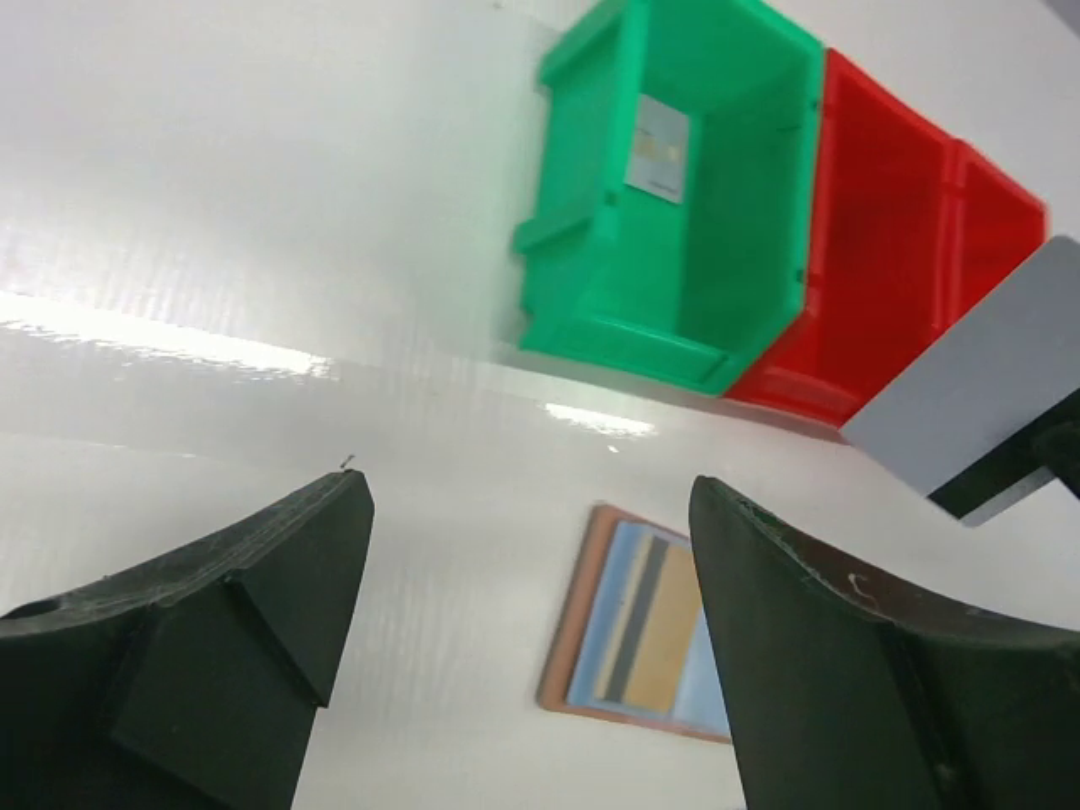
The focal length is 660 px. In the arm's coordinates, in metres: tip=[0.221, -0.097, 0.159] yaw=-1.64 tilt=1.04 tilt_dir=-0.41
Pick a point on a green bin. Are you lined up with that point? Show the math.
Green bin: pixel (665, 237)
Spot straight below the gripper: (353, 458)
Gap right in the image ≈ 0.171 m
Gap up in the image ≈ 0.125 m
Image right, in the arm's axes = (cos(yaw), sin(yaw)) = (cos(-1.64), sin(-1.64)) = (-0.069, -0.998)
Image up, in the arm's axes = (-sin(yaw), cos(yaw)) = (0.998, -0.069)
Move = gap right × image right + gap up × image up = 0.171 × (-0.069, -0.998) + 0.125 × (0.998, -0.069) = (0.113, -0.179) m
Target = tip + move = (0.221, -0.097) + (0.113, -0.179) = (0.334, -0.276) m
Length of the move = √(0.113² + (-0.179)²) = 0.212 m
Lined up (within 0.02 m)? 0.212 ≥ 0.02, so no
